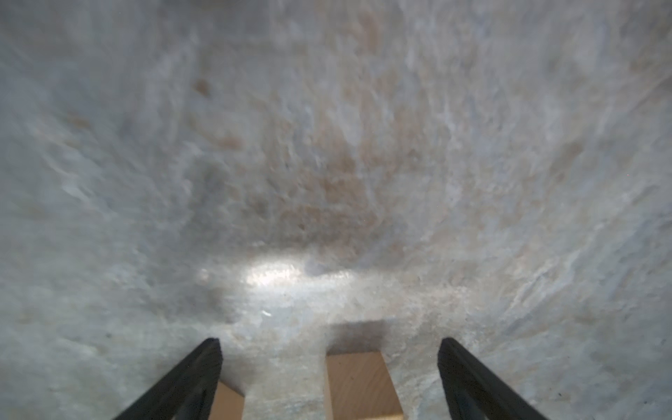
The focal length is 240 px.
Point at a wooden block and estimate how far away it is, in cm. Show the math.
Pixel: (360, 394)
Edges: (324, 385), (393, 385)
Span in pixels = 393 − 324 = 69 px
Actual span ≈ 3.1 cm
Depth = focal length × actual span ÷ span in pixels = 240 × 3.1 ÷ 69 = 10.8 cm
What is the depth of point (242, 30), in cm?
7.2
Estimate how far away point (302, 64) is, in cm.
7.7
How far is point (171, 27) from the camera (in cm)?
7.0
